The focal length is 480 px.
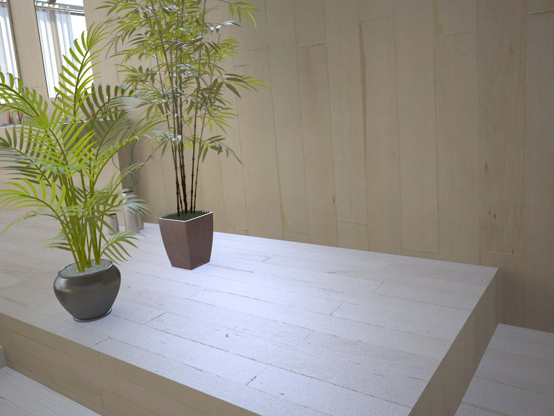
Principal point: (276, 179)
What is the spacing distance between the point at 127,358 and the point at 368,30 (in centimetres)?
177

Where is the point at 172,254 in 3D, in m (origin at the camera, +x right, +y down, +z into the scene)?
(-0.54, 0.39, 2.48)

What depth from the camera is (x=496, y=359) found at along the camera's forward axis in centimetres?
191

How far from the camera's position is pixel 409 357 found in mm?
1493

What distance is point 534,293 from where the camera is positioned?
2.10m

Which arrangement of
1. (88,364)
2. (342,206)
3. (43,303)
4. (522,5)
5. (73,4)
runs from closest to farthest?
(88,364) < (522,5) < (43,303) < (342,206) < (73,4)

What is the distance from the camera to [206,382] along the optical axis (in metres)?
1.44

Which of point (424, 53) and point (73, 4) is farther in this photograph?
point (73, 4)

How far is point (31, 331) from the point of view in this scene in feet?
6.40

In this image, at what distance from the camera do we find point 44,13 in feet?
12.6

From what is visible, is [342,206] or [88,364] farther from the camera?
[342,206]

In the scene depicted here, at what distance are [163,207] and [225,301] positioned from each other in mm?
1539

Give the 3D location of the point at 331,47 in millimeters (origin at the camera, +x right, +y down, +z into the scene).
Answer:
(278, -671, 2450)

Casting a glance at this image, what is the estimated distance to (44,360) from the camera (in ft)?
6.34

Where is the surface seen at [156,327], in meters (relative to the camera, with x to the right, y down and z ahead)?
(-0.46, 0.57, 1.83)

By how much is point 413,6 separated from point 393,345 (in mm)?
1482

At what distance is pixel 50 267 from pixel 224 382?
1645mm

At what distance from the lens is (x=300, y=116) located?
2626mm

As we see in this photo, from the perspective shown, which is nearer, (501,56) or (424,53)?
(501,56)

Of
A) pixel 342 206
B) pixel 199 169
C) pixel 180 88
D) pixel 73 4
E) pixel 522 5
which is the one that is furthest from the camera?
pixel 73 4

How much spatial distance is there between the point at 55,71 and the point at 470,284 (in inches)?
137

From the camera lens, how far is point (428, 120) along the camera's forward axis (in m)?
2.23

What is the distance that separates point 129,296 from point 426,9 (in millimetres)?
1858
